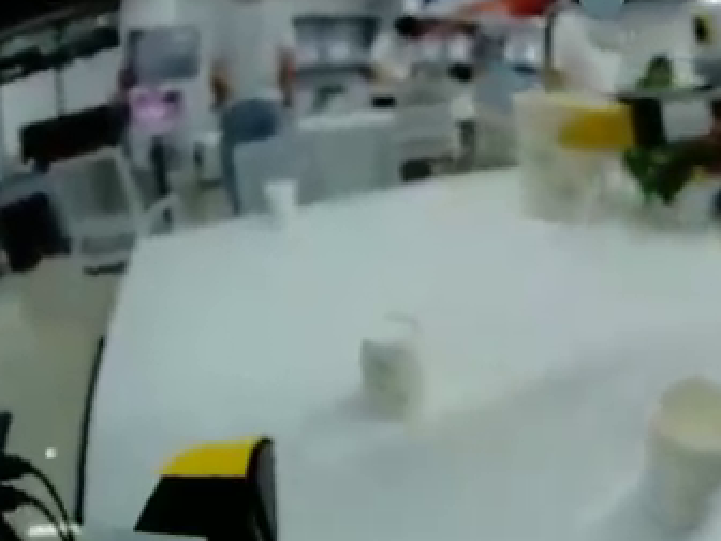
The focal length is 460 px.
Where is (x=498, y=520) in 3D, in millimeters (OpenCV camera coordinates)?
(88, 188, 295)

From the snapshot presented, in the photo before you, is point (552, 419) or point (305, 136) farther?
point (305, 136)

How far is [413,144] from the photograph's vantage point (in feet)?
9.703

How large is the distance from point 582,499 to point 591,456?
0.050 m

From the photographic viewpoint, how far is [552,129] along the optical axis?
10.51 inches

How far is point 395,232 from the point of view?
899 mm

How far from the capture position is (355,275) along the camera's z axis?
734 millimetres

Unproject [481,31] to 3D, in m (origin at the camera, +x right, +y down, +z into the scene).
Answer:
(1.372, -3.078, 5.159)

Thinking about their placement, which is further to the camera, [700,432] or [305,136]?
[305,136]

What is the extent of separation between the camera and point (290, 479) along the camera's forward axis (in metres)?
0.367

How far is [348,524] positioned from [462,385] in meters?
0.198

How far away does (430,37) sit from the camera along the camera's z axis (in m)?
4.992

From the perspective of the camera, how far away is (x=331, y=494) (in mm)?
347

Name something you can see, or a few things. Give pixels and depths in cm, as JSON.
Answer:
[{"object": "white table", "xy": [498, 256], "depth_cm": 73.2}, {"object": "white paper cup", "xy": [552, 149], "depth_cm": 27.2}]

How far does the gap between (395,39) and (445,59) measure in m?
1.489

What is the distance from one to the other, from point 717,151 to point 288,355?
496 millimetres

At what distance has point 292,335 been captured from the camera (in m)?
0.585

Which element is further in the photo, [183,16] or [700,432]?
[183,16]
